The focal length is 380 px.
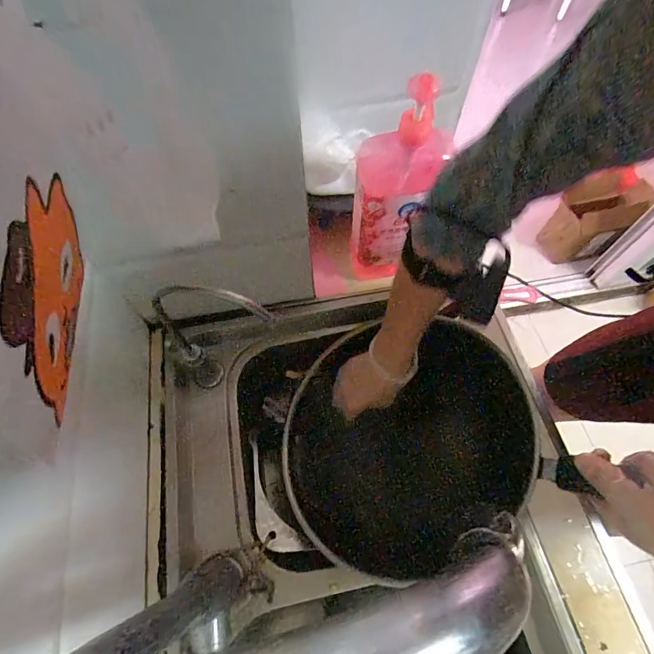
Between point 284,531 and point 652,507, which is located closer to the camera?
point 652,507

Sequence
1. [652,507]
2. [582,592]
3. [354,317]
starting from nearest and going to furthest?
[652,507]
[582,592]
[354,317]

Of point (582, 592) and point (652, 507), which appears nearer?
point (652, 507)

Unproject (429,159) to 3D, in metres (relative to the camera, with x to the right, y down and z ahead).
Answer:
(0.121, -0.198, 0.448)

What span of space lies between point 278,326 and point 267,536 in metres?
0.282

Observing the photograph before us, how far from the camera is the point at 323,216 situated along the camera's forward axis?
1.914 feet

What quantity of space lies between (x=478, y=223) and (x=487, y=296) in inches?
3.09

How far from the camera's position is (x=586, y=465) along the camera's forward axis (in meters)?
0.328

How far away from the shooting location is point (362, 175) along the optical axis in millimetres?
469

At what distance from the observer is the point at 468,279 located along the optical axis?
0.381 meters

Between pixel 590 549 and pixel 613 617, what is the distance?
6.3 cm

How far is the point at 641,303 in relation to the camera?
4.849 ft

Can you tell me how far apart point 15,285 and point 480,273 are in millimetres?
356

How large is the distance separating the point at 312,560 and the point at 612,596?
33.7 cm

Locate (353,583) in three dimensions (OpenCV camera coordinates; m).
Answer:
(0.032, 0.302, 0.451)

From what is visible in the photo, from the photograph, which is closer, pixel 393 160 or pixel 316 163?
pixel 393 160

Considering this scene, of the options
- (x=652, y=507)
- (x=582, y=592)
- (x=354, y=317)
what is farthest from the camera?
(x=354, y=317)

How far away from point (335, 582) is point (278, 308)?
0.362 metres

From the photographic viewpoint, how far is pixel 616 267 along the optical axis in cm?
146.5

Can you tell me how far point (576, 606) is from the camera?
419 mm

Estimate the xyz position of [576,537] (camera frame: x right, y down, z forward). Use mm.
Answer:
(296, 249, 452)

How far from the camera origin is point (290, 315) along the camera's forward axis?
574 mm

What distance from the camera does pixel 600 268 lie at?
4.875 feet
